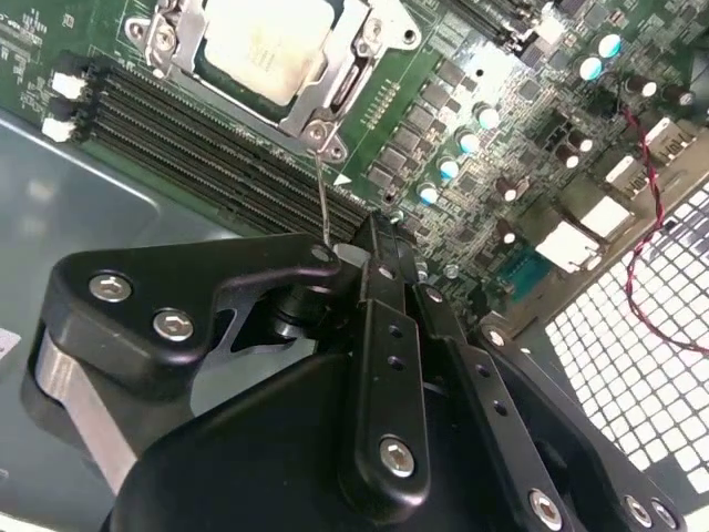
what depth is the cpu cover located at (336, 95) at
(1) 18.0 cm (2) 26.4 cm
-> 1
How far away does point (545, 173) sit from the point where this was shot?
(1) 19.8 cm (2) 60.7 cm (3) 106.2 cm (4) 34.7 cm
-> 1
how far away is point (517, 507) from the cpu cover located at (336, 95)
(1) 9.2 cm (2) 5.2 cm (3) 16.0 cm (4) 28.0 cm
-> 3
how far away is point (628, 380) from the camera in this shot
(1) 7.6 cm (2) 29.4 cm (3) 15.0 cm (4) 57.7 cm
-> 3
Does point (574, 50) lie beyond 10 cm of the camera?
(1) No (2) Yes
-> 2
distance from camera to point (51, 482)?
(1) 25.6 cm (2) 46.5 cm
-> 1
